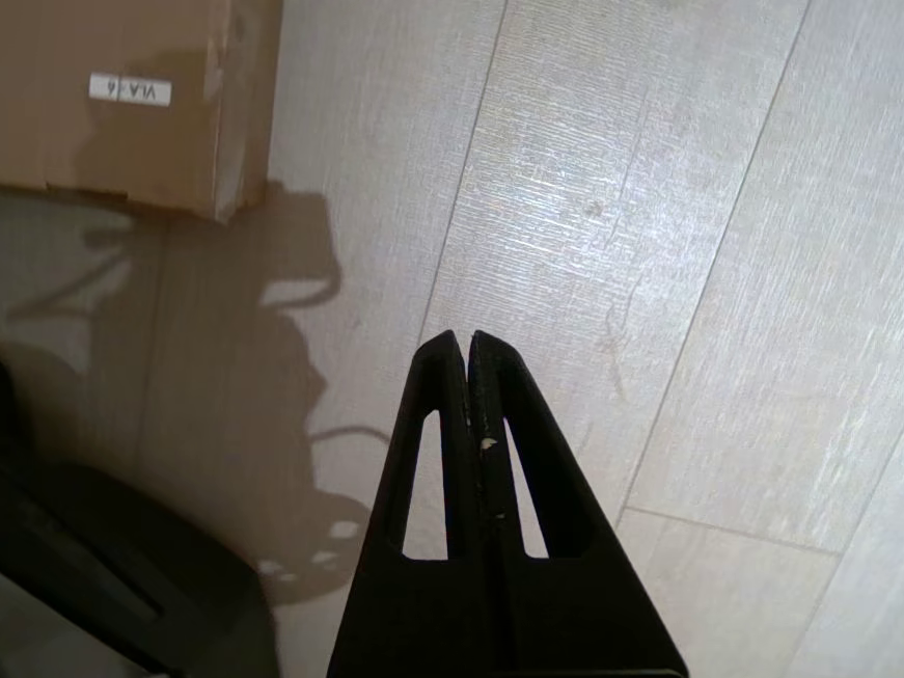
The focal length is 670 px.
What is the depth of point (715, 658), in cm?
61.1
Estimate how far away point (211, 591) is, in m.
0.462
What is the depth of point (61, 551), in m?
0.334
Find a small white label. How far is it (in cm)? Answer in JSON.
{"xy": [128, 89], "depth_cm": 32.8}
